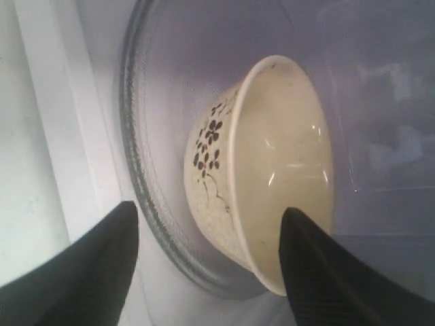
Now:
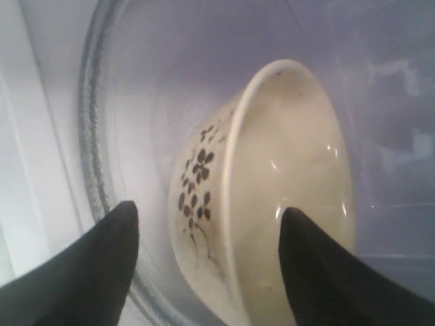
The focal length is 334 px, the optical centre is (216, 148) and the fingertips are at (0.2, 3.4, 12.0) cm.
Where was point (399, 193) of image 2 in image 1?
[381, 180]
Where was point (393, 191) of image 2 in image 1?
[377, 178]
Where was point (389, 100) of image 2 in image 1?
[377, 99]
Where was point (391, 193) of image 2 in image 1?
[375, 180]
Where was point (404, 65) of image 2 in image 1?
[394, 68]
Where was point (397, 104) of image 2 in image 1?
[384, 103]
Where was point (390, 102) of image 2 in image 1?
[378, 101]
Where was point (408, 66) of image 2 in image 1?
[399, 69]
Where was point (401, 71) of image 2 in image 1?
[389, 73]
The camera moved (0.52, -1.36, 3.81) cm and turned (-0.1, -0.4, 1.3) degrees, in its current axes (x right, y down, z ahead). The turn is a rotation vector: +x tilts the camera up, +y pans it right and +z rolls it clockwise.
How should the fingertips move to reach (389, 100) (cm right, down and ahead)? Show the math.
Same point in image 1: (377, 99)
Lens distortion: small, but the shift is too small to rely on once the turn is undone
Depth ≈ 30.8 cm
Right of the camera ≈ 15.8 cm
Down from the camera ≈ -4.3 cm
Offset = (right, down, depth) - fingertips = (15.8, -4.3, 30.8) - (0.2, 3.4, 12.0) = (15.6, -7.7, 18.8) cm
Would closing now pinch that exact spot? no
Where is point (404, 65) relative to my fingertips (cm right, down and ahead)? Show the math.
Same point in image 1: (394, 68)
Lens distortion: small
Corrected for the turn = (394, 68) rotated by (0.1, 0.4, -1.3) degrees = (395, 63)
Parallax in x = 395 - 404 = -9 px, too small to triangulate
Depth ≈ 29.8 cm
Right of the camera ≈ 16.5 cm
Down from the camera ≈ -7.3 cm
Offset = (right, down, depth) - fingertips = (16.5, -7.3, 29.8) - (0.2, 3.4, 12.0) = (16.3, -10.7, 17.8) cm
Would closing now pinch that exact spot? no
